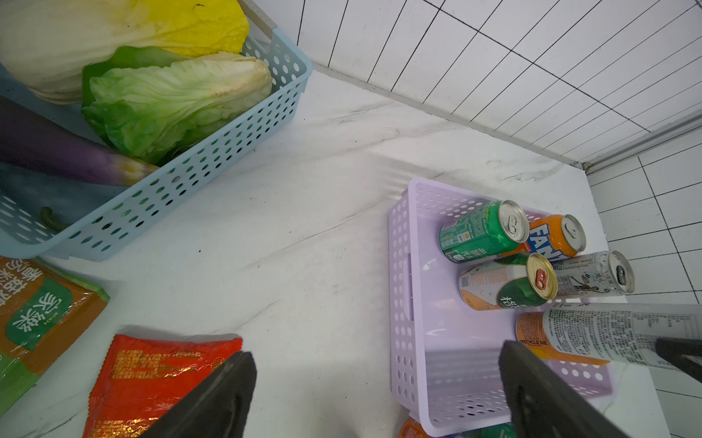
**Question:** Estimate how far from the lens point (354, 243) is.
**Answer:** 0.338 metres

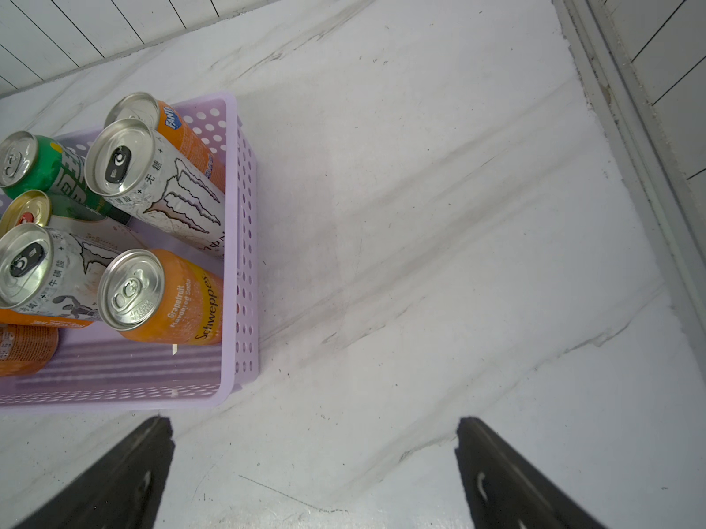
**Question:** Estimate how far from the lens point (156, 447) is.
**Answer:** 0.081 metres

